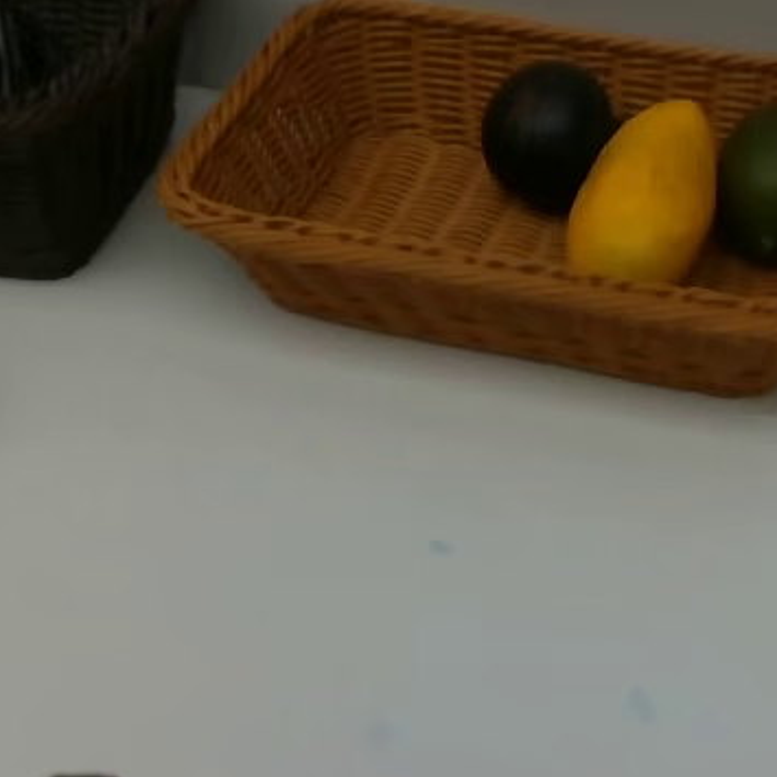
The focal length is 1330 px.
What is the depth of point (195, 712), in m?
0.443
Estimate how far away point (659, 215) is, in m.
0.548
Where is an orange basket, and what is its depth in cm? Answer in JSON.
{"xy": [335, 171], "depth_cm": 65.0}
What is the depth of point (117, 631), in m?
0.464
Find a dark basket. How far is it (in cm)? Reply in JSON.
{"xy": [18, 182], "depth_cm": 55.4}
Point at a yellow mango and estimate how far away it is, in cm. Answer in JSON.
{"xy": [642, 215], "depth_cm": 54.7}
